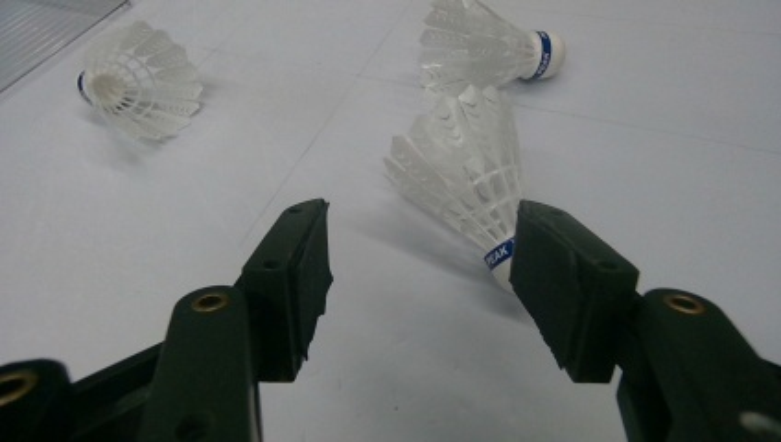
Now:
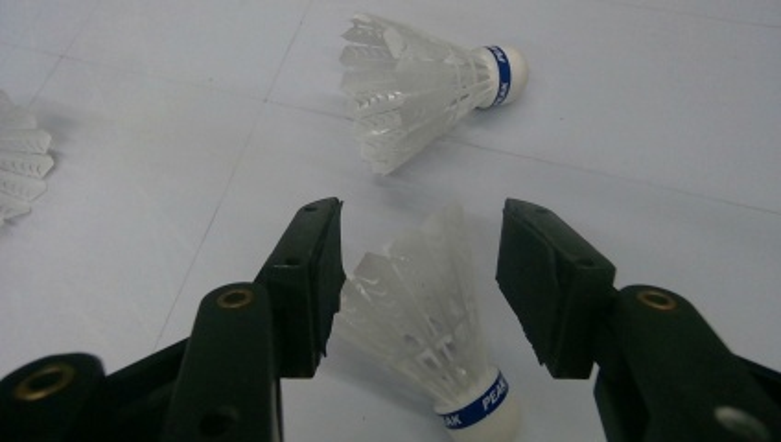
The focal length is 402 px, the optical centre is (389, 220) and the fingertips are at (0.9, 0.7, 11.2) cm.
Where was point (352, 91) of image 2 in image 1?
[426, 67]
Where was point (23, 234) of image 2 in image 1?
[169, 150]
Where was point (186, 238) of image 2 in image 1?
[289, 155]
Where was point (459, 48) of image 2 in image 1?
[515, 28]
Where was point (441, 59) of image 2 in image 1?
[498, 39]
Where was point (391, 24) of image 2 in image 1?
[463, 10]
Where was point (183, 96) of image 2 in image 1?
[297, 72]
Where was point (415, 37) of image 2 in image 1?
[481, 20]
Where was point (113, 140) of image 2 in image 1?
[243, 97]
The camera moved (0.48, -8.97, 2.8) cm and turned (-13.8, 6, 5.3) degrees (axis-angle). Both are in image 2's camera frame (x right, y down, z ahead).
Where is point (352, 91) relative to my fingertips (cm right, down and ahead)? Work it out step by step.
Match in image 1: (426, 67)
Lens distortion: small
With the camera's turn undone = (426, 67) rotated by (13.8, -6, -5.3) degrees = (365, -58)
Disparity in y = -58 - 91 = -149 px
Pixels from centre = -58 - 220 = -278 px
Depth = (focal length · move down - pixels from centre · move ahead) / disparity = (402 · (-8.97) - (-278) · 2.8) / (-149) = (-3605.94 - (-778.4)) / (-149) = -2827.54 / (-149) = 19.0 cm
Right of the camera = (x - centre x) · depth / focal length = (352 - 389) · 19.0 / 402 = -1.7 cm
Down from the camera = (y - centre y) · depth / focal length = (91 - 220) · 19.0 / 402 = -6.1 cm
From the fingertips = (right, down, depth) - fingertips = (-1.7, -6.1, 19.0) - (0.9, 0.7, 11.2) = (-2.6, -6.8, 7.8) cm
Is that point where the fingertips would close? no
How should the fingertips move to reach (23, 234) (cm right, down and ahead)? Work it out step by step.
Match in image 1: (169, 150)
Lens distortion: small
With the camera's turn undone = (169, 150) rotated by (13.8, -6, -5.3) degrees = (80, 61)
Disparity in y = 61 - 234 = -173 px
Pixels from centre = 61 - 220 = -159 px
Depth = (focal length · move down - pixels from centre · move ahead) / disparity = (402 · (-8.97) - (-159) · 2.8) / (-173) = (-3605.94 - (-445.2)) / (-173) = -3160.74 / (-173) = 18.3 cm
Right of the camera ≈ -16.9 cm
Down from the camera ≈ 0.6 cm
From the fingertips = (right, down, depth) - fingertips = (-16.9, 0.6, 18.3) - (0.9, 0.7, 11.2) = (-17.8, -0.1, 7.1) cm
Is that point where the fingertips would close? no
